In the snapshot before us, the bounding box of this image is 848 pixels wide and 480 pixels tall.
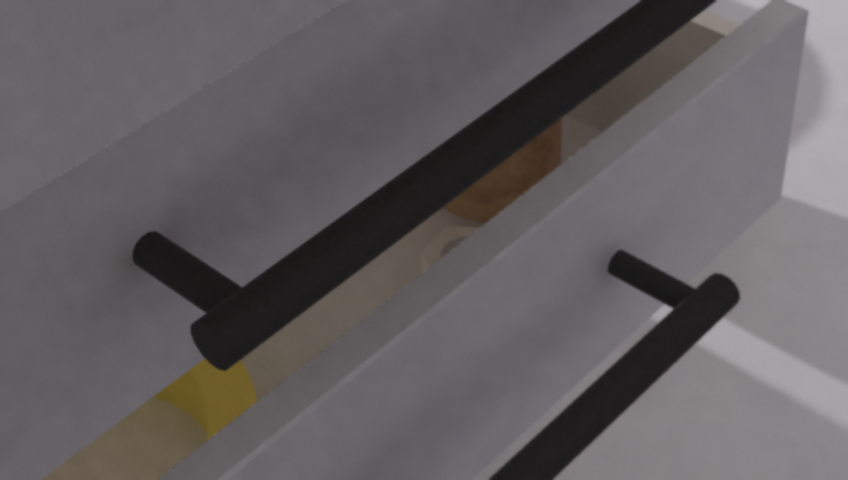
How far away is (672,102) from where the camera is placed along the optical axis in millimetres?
423

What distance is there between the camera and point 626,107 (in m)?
0.520

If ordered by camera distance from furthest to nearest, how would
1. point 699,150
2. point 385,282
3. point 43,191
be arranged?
point 385,282 → point 699,150 → point 43,191

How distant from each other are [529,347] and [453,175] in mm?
117

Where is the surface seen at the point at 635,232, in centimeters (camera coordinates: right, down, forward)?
(6.1, -0.2, 43.2)

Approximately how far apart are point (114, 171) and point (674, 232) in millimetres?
217

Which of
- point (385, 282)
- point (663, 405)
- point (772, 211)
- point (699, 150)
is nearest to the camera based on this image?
point (699, 150)

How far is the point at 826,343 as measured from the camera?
612 millimetres

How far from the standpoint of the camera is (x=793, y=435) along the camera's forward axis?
57.7cm

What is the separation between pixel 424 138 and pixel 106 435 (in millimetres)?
149

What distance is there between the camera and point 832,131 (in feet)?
2.348

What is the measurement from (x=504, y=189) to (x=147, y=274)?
207 mm

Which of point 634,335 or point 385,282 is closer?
point 385,282

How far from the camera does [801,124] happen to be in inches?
28.38

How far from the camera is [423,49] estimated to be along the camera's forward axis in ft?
1.112

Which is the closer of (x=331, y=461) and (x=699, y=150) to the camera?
(x=331, y=461)

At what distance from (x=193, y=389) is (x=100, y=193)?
0.513 ft

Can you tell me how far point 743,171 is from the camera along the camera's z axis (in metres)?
0.472

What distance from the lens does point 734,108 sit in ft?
1.463

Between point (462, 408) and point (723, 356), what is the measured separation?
23.9 centimetres

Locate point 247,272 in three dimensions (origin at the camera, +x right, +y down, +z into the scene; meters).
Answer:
(-0.038, 0.007, 0.326)

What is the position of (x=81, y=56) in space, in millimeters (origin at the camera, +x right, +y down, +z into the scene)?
(-50, -27, 217)

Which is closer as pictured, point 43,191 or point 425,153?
point 43,191
